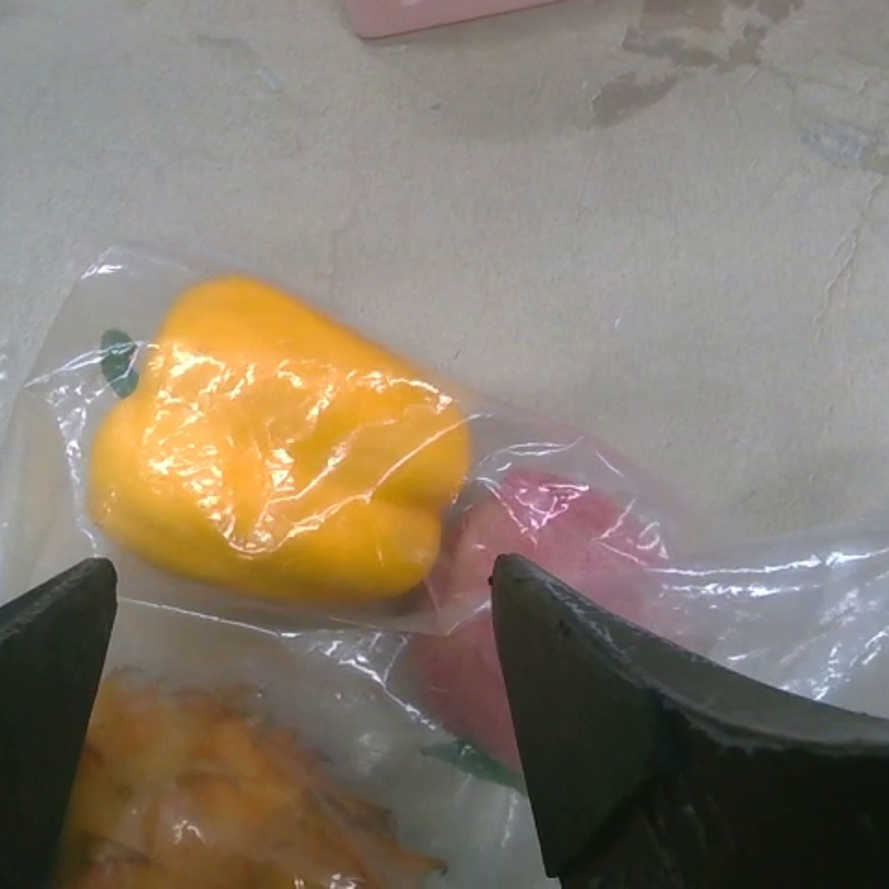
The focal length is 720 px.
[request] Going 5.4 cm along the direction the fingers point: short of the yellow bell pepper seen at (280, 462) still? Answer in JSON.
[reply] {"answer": false}
